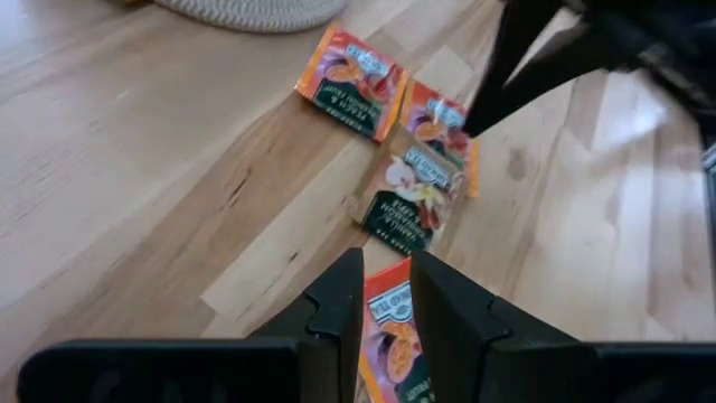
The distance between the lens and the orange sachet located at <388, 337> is 174 mm.
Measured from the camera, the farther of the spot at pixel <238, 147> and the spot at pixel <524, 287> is the spot at pixel <524, 287>.
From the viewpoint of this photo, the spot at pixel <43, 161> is 141 mm away.
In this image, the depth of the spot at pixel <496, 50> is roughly 179 mm.
